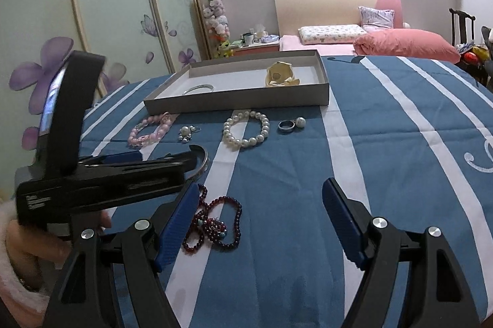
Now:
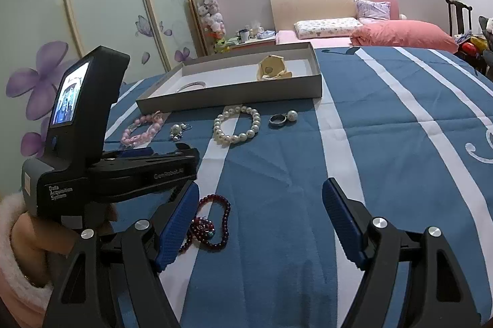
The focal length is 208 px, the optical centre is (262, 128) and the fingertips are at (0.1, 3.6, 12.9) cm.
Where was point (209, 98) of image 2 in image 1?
[217, 102]
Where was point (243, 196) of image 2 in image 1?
[254, 198]
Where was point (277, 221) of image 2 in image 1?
[287, 223]
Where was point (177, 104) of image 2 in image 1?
[186, 106]
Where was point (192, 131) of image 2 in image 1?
[201, 134]
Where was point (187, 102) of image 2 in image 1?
[195, 104]
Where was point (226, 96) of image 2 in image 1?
[234, 101]
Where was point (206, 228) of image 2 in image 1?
[218, 229]
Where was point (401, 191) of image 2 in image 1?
[404, 198]
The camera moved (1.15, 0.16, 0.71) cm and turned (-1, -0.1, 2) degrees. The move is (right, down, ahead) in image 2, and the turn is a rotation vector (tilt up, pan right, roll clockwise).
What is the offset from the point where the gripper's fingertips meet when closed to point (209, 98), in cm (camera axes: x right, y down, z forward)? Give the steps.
In image 1: (217, 102)
Lens distortion: small
With the camera's turn undone = (217, 102) rotated by (1, 0.1, -2) degrees = (216, 100)
Parallax in x = 216 - 209 = 7 px, too small to triangulate
Depth by eye ≈ 30.5 cm
Right of the camera ≈ -8.0 cm
Down from the camera ≈ -4.6 cm
Offset = (right, down, depth) - fingertips = (-8.0, -4.6, 30.5) - (0.1, 3.6, 12.9) = (-8.1, -8.2, 17.6) cm
Between the fingers? no
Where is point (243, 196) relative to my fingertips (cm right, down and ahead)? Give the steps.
In image 1: (254, 198)
Lens distortion: small
With the camera's turn undone = (254, 198) rotated by (1, 0.1, -2) degrees = (257, 194)
Parallax in x = 257 - 243 = 14 px
Pixels from centre = 257 - 262 = -5 px
Depth = (focal length · move right - pixels from centre · move ahead) / parallax = (208 · 1.15 - (-5) · 0.71) / 14 = (239.2 - (-3.55)) / 14 = 242.75 / 14 = 17.3 cm
Right of the camera ≈ -1.6 cm
Down from the camera ≈ 5.9 cm
Offset = (right, down, depth) - fingertips = (-1.6, 5.9, 17.3) - (0.1, 3.6, 12.9) = (-1.7, 2.3, 4.4) cm
Between the fingers? no
